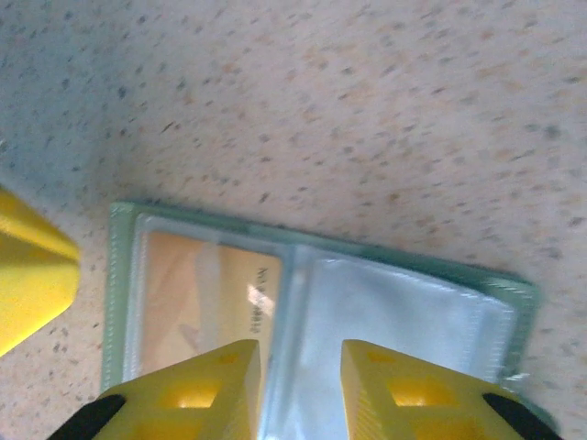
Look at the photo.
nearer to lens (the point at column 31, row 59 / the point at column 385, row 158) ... The point at column 385, row 158
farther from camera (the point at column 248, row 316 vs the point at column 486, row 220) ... The point at column 248, row 316
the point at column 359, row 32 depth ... 0.120 meters
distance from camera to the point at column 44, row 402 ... 0.179 meters
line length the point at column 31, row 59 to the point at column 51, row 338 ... 0.128 meters
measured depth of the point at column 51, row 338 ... 0.172 meters
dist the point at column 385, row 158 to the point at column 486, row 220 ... 0.039 meters
